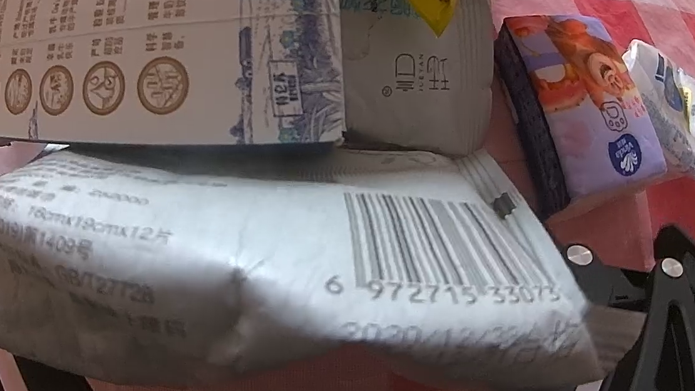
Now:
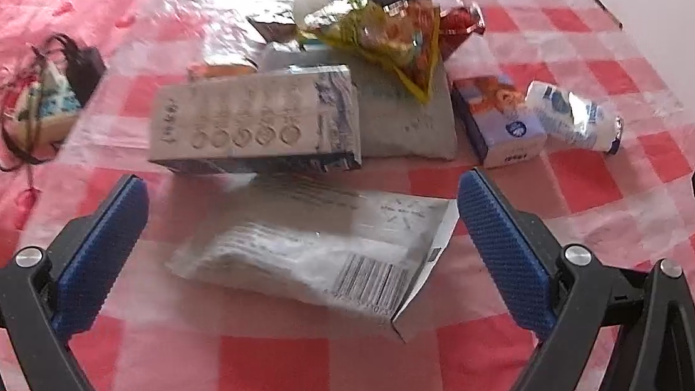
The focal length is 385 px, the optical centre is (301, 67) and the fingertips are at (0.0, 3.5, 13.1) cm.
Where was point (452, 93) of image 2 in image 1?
[500, 35]
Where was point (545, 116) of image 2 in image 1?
[658, 118]
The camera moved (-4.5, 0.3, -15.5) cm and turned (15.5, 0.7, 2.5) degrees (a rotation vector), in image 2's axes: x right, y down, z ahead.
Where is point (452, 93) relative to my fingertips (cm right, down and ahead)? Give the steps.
Match in image 1: (500, 35)
Lens distortion: significant, but it mostly cancels in the depth
Without the rotation = (500, 35) rotated by (-15.5, -0.7, -2.5) degrees = (497, 131)
Shift in x = 497 - 452 = 45 px
Pixels from centre = 497 - 301 = 196 px
Depth = (focal length * move right - pixels from centre * move ahead) / shift = (385 * (-4.5) - 196 * (-15.5)) / 45 = (-1732.5 - (-3038)) / 45 = 1305.5 / 45 = 29.0 cm
Right of the camera: about 12.1 cm
Down from the camera: about 2.1 cm
Offset = (right, down, depth) - fingertips = (12.1, 2.1, 29.0) - (0.0, 3.5, 13.1) = (12.1, -1.4, 15.9) cm
Would closing now pinch that exact spot? no
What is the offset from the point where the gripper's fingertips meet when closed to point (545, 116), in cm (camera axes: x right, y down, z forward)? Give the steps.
Match in image 1: (658, 118)
Lens distortion: too large to triangulate
Estimated depth: about 25.3 cm
Right of the camera: about 18.8 cm
Down from the camera: about 3.8 cm
Offset = (right, down, depth) - fingertips = (18.8, 3.8, 25.3) - (0.0, 3.5, 13.1) = (18.8, 0.3, 12.2) cm
Would closing now pinch that exact spot? no
